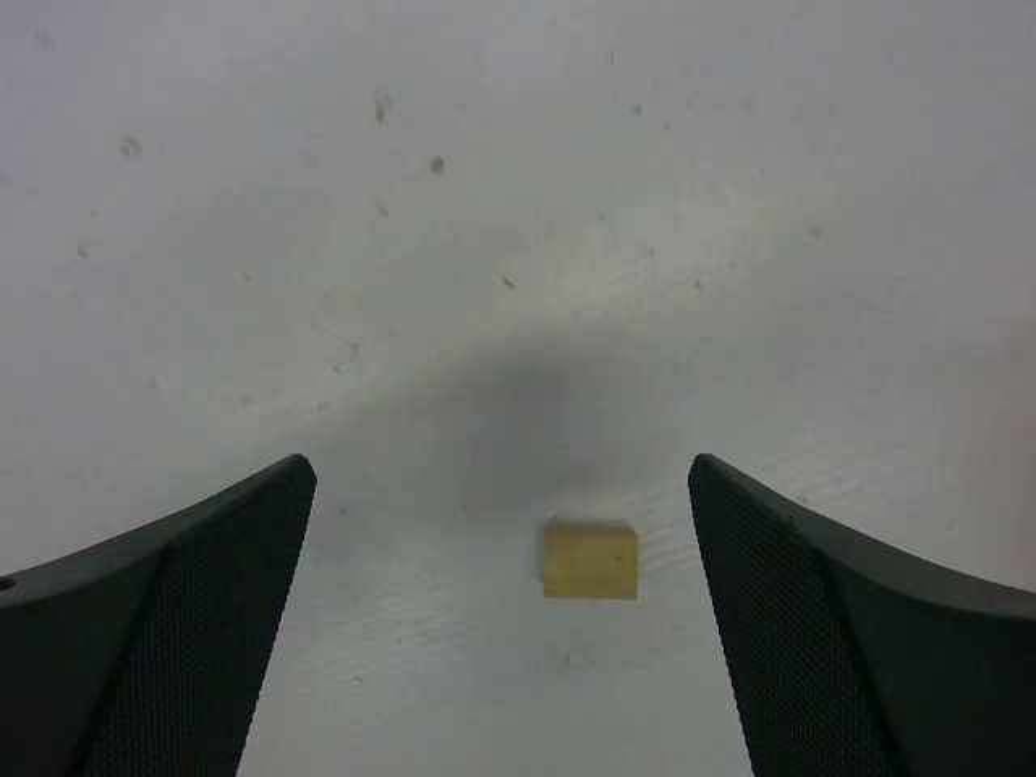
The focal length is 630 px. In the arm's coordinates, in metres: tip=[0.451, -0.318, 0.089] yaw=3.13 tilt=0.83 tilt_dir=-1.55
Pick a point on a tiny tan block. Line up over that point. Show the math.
Tiny tan block: at (588, 559)
Spot straight below the gripper: (510, 459)
Offset right in the picture ≈ 0.026 m
Offset up in the picture ≈ -0.033 m
Picture right, in the arm's axes = (cos(yaw), sin(yaw)) = (cos(3.13), sin(3.13)) = (-1.000, 0.012)
Picture up, in the arm's axes = (-sin(yaw), cos(yaw)) = (-0.012, -1.000)
Move = offset right × picture right + offset up × picture up = 0.026 × (-1.000, 0.012) + (-0.033) × (-0.012, -1.000) = (-0.026, 0.033) m
Target = tip + move = (0.451, -0.318) + (-0.026, 0.033) = (0.425, -0.285) m
Distance to move = √((-0.026)² + 0.033²) = 0.042 m
Already lined up (within 0.02 m)? 0.042 ≥ 0.02, so no
